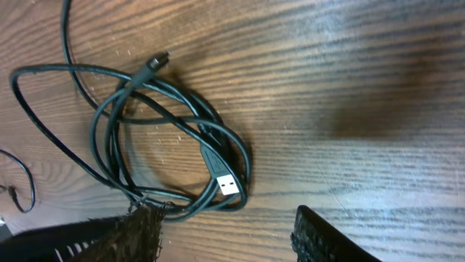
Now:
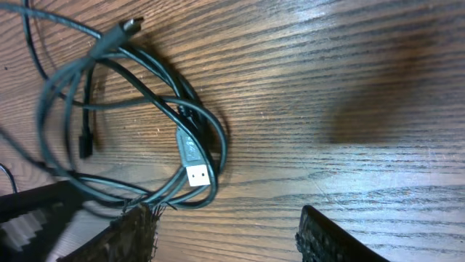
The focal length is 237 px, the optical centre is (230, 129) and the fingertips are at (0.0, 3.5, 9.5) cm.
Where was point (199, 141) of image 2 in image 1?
[221, 155]
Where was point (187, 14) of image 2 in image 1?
[216, 30]
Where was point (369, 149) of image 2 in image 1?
[393, 167]
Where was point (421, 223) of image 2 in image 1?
[445, 244]
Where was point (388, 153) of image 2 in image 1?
[413, 172]
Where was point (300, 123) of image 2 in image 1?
[323, 139]
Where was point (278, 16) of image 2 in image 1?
[307, 35]
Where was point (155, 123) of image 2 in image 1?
[176, 131]
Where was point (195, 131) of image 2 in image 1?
[216, 146]
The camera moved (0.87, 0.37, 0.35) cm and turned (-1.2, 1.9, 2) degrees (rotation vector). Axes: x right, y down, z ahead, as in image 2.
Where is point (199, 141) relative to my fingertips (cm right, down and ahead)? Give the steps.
In image 1: (221, 155)
Lens distortion: small
With the camera's turn undone = (221, 155) rotated by (1.2, -1.9, -2) degrees = (214, 150)
Disparity in x = 214 - 199 = 15 px
Pixels from centre = 214 - 230 = -16 px
Depth = (focal length × move right - pixels from centre × move ahead) / disparity = (237 × 0.87 - (-16) × 0.35) / 15 = (206.19 - (-5.6)) / 15 = 211.79 / 15 = 14.1 cm
Right of the camera = (x - centre x) × depth / focal length = (199 - 230) × 14.1 / 237 = -1.8 cm
Down from the camera = (y - centre y) × depth / focal length = (141 - 129) × 14.1 / 237 = 0.7 cm
From the fingertips = (right, down, depth) - fingertips = (-1.8, 0.7, 14.1) - (0.0, 3.5, 9.5) = (-1.8, -2.8, 4.6) cm
Would the fingertips close on that exact spot? no
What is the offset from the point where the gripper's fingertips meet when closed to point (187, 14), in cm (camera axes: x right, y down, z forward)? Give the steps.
In image 1: (216, 30)
Lens distortion: small
With the camera's turn undone = (216, 30) rotated by (1.2, -1.9, -2) degrees = (204, 25)
Disparity in x = 204 - 187 = 17 px
Pixels from centre = 204 - 230 = -26 px
Depth = (focal length × move right - pixels from centre × move ahead) / disparity = (237 × 0.87 - (-26) × 0.35) / 17 = (206.19 - (-9.1)) / 17 = 215.29 / 17 = 12.7 cm
Right of the camera = (x - centre x) × depth / focal length = (187 - 230) × 12.7 / 237 = -2.3 cm
Down from the camera = (y - centre y) × depth / focal length = (14 - 129) × 12.7 / 237 = -6.2 cm
From the fingertips = (right, down, depth) - fingertips = (-2.3, -6.2, 12.7) - (0.0, 3.5, 9.5) = (-2.3, -9.7, 3.2) cm
Would the fingertips close on that exact spot? no
